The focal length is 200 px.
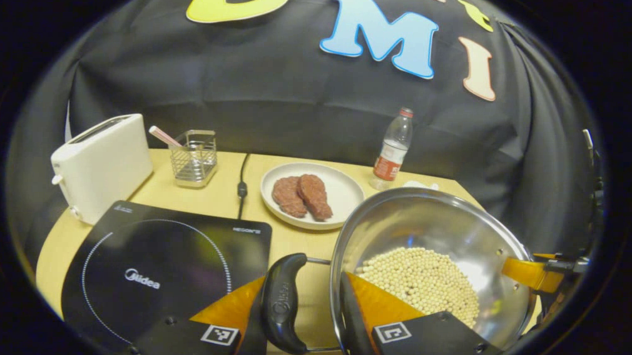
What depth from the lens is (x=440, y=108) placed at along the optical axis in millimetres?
561

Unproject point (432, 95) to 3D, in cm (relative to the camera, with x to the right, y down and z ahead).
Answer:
(39.2, -31.9, 53.9)

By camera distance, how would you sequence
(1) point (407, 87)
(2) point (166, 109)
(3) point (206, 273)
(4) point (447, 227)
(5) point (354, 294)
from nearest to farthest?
1. (5) point (354, 294)
2. (3) point (206, 273)
3. (4) point (447, 227)
4. (2) point (166, 109)
5. (1) point (407, 87)

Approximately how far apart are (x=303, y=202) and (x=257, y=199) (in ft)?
0.308

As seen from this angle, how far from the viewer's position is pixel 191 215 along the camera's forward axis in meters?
0.234

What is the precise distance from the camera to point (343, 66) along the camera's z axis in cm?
47.9

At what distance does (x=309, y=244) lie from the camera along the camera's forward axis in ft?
1.021

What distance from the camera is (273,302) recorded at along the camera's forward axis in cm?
8.2

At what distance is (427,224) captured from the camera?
24.0cm

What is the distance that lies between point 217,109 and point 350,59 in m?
0.407

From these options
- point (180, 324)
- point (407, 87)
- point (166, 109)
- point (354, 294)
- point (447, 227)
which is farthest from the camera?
point (407, 87)

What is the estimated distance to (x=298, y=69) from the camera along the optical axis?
0.469 m

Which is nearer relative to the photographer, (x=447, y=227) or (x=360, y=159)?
(x=447, y=227)

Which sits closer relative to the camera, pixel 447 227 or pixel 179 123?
pixel 447 227

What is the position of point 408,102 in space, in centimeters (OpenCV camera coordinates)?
(29.6, -27.6, 55.1)

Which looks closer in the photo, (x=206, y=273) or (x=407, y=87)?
(x=206, y=273)

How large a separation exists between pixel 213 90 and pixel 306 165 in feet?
1.167

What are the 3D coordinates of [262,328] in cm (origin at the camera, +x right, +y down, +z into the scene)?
(-2.5, 8.2, 6.8)

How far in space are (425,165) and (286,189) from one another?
0.534 metres

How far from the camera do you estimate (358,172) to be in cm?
58.4

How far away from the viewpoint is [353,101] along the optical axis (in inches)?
21.25

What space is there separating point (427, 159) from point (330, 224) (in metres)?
0.532

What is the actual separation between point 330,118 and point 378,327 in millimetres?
567
